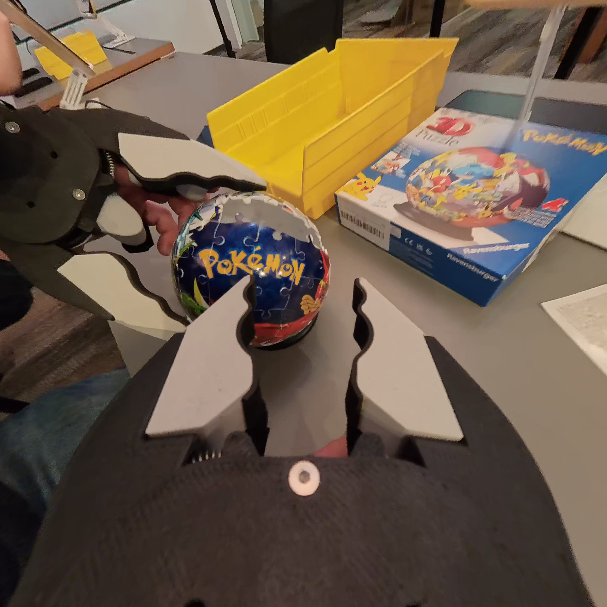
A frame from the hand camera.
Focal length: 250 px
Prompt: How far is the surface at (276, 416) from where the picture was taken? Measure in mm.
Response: 220 mm

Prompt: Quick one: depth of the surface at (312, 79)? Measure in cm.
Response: 43.5 cm

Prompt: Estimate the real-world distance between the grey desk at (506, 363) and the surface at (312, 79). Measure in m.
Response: 0.510 m

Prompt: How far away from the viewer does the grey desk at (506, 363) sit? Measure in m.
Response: 0.206 m

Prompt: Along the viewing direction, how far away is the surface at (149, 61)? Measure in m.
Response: 1.238 m

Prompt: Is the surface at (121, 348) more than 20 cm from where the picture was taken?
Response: yep

